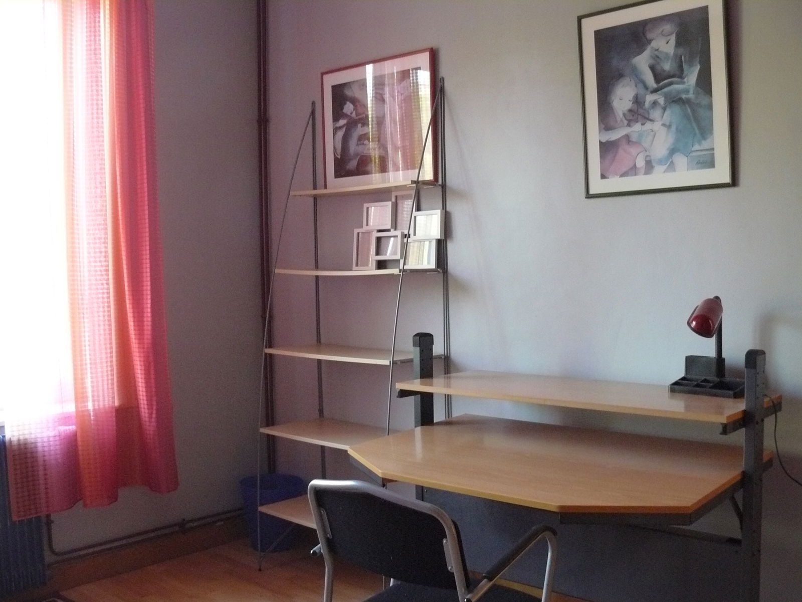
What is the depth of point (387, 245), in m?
3.419
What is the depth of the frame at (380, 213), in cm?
347.0
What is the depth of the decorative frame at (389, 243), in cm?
343.0
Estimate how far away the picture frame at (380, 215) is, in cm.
347.0
